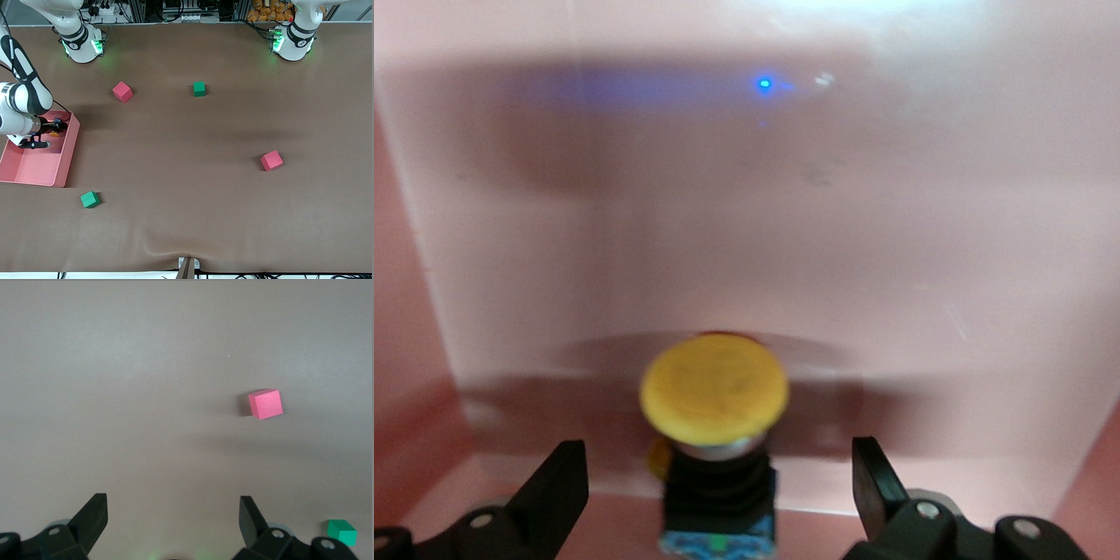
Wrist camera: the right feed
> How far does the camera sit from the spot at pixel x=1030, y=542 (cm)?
I'd say 9.1 cm.
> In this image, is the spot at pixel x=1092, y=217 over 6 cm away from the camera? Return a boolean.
true
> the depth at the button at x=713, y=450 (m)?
Around 0.122 m.
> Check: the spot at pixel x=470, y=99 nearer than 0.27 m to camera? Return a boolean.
true
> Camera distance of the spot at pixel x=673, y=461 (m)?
Close to 0.133 m.
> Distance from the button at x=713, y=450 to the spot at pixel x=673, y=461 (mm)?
About 19 mm, straight-line.
